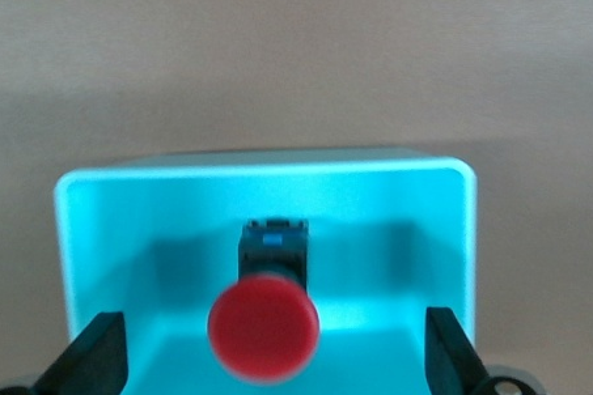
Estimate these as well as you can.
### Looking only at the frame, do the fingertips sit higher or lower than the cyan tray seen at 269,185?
Lower.

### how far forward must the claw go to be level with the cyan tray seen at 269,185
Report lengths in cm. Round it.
About 8 cm.

